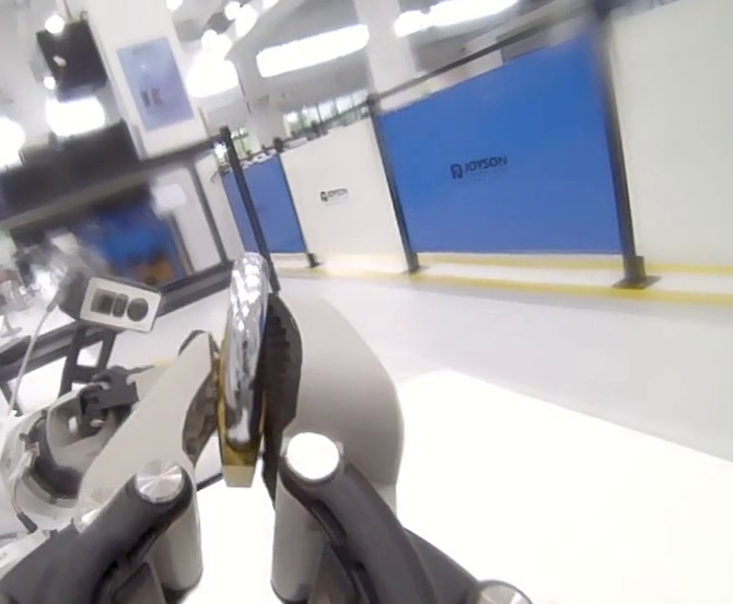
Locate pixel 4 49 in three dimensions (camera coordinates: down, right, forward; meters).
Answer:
(-2.665, -3.695, 4.963)

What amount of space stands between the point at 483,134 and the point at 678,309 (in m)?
1.272

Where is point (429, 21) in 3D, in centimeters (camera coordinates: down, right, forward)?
(-311.5, 68.5, 629.1)

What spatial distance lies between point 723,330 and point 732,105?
0.765 m

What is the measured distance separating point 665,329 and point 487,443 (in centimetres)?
172.0

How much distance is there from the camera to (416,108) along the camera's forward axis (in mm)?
3187

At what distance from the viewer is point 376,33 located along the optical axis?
6.024 m

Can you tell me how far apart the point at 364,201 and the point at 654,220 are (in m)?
1.898

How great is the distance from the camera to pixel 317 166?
4.070 m

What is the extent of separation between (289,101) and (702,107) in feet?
16.314

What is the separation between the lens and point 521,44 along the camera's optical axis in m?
2.771

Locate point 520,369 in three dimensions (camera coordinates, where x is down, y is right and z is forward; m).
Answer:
(0.261, 0.582, 2.149)

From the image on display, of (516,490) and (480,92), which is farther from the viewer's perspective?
(480,92)

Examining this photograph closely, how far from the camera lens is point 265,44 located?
6.115 metres

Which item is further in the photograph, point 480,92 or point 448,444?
point 480,92

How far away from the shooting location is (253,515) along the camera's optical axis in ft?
1.961

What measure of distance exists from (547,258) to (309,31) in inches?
186.51

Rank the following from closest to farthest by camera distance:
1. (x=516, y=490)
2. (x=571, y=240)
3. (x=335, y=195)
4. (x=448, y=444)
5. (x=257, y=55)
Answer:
(x=516, y=490)
(x=448, y=444)
(x=571, y=240)
(x=335, y=195)
(x=257, y=55)

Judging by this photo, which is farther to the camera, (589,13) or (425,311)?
(425,311)

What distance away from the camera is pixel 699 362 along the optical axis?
183.3 cm

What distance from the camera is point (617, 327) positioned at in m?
2.211

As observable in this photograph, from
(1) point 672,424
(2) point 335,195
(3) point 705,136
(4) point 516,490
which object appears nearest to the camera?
(4) point 516,490

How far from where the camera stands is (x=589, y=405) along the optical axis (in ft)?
5.930
